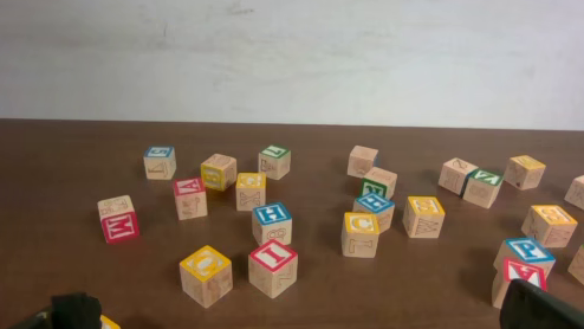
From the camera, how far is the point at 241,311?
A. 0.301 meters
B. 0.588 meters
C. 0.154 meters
A
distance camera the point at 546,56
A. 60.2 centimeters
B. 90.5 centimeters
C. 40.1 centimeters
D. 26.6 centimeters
A
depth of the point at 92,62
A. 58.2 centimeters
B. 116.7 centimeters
A
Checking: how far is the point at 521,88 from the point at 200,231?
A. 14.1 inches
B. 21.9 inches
B
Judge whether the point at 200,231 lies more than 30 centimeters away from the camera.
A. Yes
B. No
A
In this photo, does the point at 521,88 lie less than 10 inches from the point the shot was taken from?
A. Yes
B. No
B
